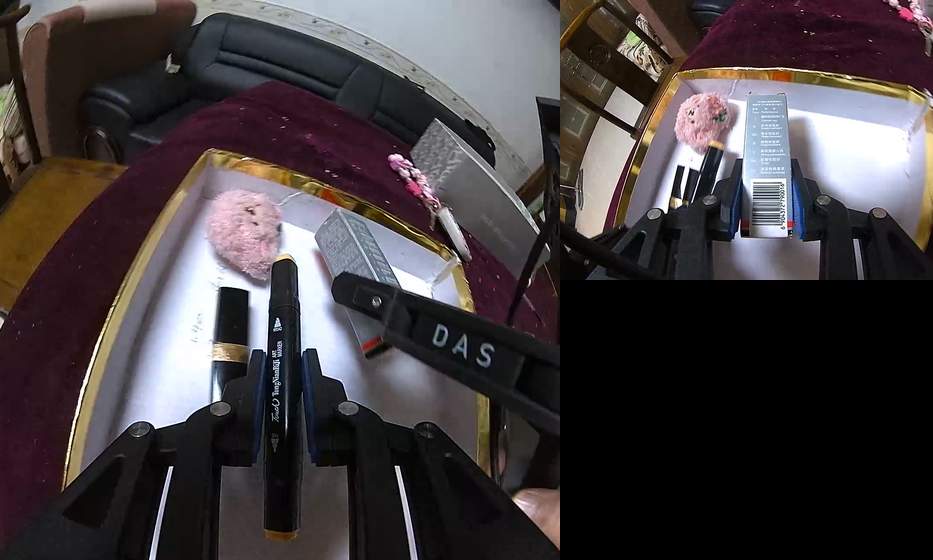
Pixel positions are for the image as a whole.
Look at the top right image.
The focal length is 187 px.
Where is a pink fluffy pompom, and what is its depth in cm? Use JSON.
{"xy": [702, 122], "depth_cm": 15.4}
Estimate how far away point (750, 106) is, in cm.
12.6
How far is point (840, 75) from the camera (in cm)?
12.1
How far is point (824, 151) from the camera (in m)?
0.138
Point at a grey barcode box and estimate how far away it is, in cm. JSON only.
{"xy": [767, 149], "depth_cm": 10.8}
